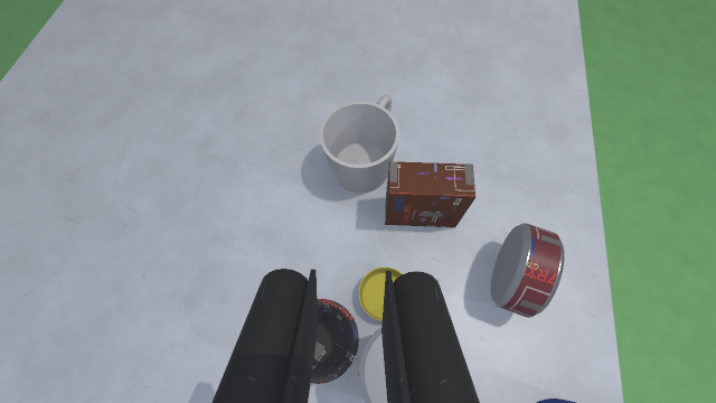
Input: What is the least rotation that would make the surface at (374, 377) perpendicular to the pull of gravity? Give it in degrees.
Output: 0 degrees.
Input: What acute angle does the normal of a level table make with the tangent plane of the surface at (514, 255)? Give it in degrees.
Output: 0 degrees.
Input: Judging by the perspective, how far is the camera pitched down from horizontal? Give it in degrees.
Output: 66 degrees.
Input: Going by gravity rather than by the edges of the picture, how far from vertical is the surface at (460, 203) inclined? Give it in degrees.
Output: 0 degrees.
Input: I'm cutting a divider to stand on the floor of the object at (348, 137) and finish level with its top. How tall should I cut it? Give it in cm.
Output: 7 centimetres.
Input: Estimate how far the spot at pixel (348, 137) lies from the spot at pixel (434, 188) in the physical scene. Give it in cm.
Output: 15 centimetres.
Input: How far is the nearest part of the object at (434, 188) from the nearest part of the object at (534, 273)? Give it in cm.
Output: 5 centimetres.
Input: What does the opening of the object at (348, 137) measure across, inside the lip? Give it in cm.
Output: 8 centimetres.
